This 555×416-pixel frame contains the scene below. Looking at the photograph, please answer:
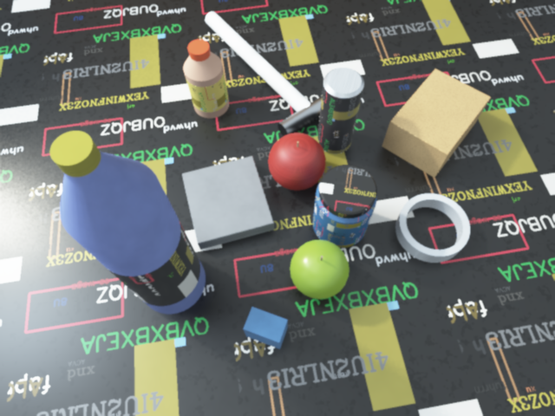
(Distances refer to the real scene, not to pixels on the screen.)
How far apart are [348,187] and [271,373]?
0.24 metres

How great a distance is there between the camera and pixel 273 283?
1.914ft

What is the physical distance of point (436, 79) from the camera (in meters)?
0.66

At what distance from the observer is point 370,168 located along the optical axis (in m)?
0.66

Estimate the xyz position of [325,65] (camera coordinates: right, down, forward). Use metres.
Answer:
(0.084, -0.249, 0.761)

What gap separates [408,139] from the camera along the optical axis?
2.056 feet

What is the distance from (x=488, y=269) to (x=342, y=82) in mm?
316

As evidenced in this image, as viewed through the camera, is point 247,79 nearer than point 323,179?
No

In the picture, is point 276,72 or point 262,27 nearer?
point 276,72

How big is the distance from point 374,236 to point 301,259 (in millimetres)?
135

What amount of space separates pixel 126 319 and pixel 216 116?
342 mm

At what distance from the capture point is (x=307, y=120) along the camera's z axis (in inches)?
26.89

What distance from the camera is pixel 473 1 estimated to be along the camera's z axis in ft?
2.72

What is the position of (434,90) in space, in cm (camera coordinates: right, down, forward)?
(23.4, -17.5, 65.0)

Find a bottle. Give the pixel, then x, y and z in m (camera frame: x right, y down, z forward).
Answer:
[205,81], at (-0.105, -0.186, 0.638)

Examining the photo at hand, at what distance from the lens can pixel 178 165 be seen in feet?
2.20

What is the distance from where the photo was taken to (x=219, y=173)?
636 millimetres

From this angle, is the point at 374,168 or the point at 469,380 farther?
the point at 374,168
